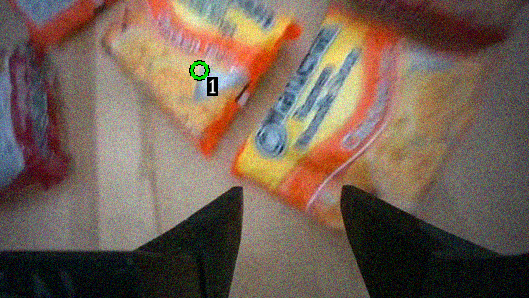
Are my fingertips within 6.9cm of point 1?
no
